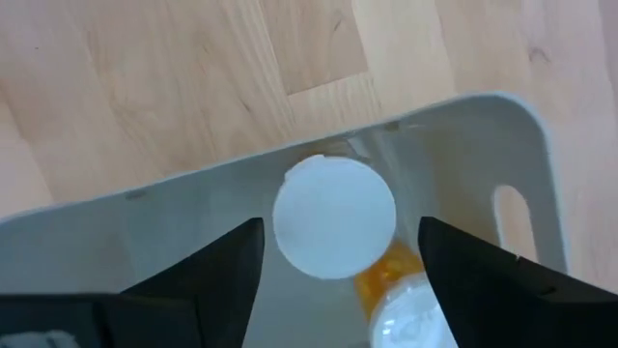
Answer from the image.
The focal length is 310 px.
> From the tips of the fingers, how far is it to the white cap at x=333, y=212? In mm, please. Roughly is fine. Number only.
6
